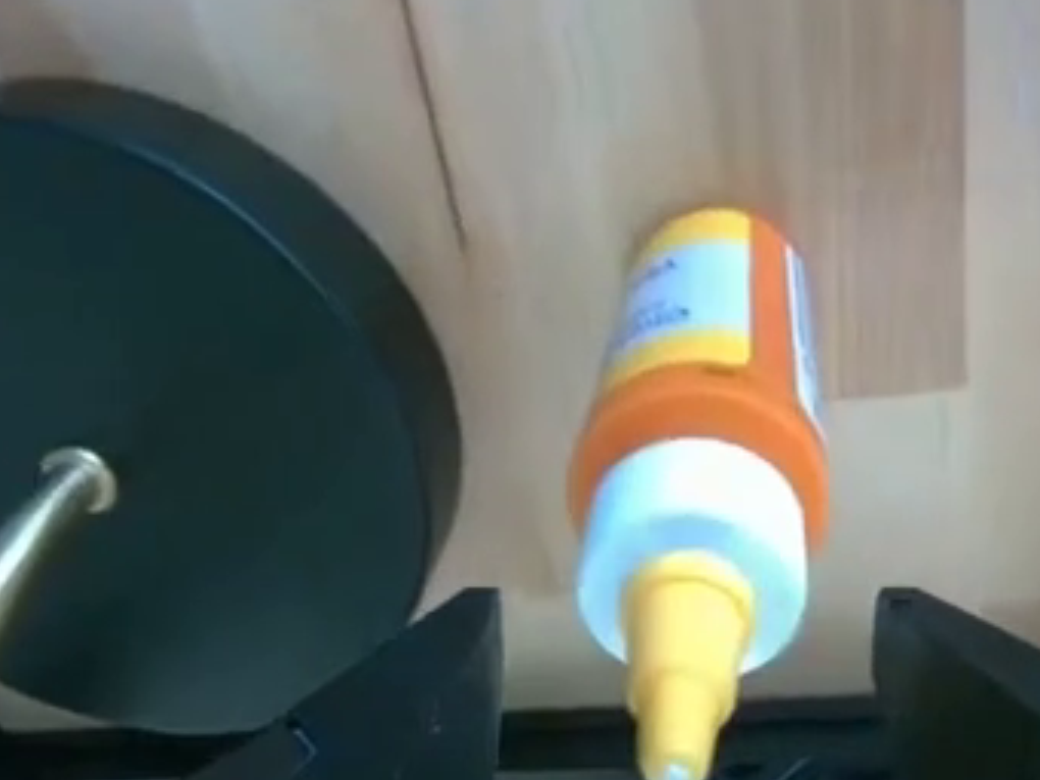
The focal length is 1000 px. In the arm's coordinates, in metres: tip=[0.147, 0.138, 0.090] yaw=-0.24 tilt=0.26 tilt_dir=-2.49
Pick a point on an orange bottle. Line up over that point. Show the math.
Orange bottle: pixel (698, 475)
Where the gripper would land: (712, 643)
Gap right in the image ≈ -0.004 m
Gap up in the image ≈ 0.011 m
Image right, in the arm's axes = (cos(yaw), sin(yaw)) = (cos(-0.24), sin(-0.24)) = (0.971, -0.238)
Image up, in the arm's axes = (-sin(yaw), cos(yaw)) = (0.238, 0.971)
Move = gap right * image right + gap up * image up = -0.004 * (0.971, -0.238) + 0.011 * (0.238, 0.971) = (-0.001, 0.012) m
Target = tip + move = (0.147, 0.138) + (-0.001, 0.012) = (0.146, 0.150) m
Distance to move = sqrt((-0.001)^2 + 0.012^2) = 0.012 m
Lined up to begin with (within 0.02 m)? 0.012 < 0.02, so yes
